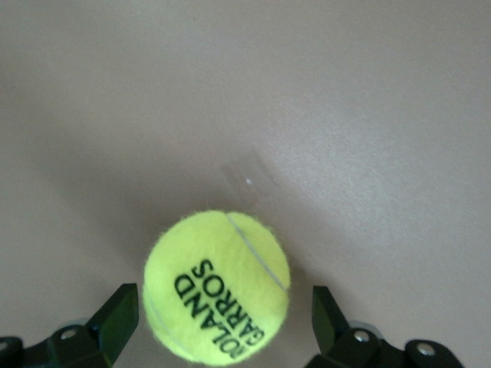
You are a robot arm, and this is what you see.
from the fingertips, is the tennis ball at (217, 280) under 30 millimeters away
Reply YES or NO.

NO

